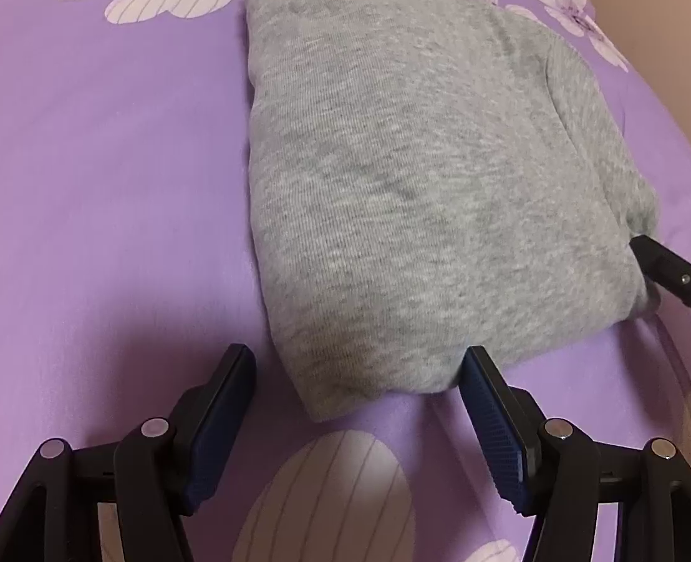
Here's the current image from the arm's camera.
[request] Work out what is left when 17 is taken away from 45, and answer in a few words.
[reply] 28 is left
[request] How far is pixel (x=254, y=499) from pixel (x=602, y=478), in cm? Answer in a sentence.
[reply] It's about 9.3cm.
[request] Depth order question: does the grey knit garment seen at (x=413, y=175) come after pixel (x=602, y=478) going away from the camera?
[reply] Yep.
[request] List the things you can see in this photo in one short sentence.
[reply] A grey piece of fabric, purple bedding with a pale floral pattern, and black gripper parts are in view.
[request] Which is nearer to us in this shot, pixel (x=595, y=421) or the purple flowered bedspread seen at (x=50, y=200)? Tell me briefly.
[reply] The purple flowered bedspread seen at (x=50, y=200), it seems.
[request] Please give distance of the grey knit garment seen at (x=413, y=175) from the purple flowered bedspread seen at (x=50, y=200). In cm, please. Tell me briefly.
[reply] Roughly 13.6cm.
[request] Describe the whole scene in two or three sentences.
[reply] A soft grey piece of cloth, apparently folded, lies on purple fabric printed with pale petals. Black gripper fingers reach in from the bottom of the view, and another dark gripper part touches the cloth on the right.
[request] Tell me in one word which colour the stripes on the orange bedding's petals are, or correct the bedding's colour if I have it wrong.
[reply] Purple
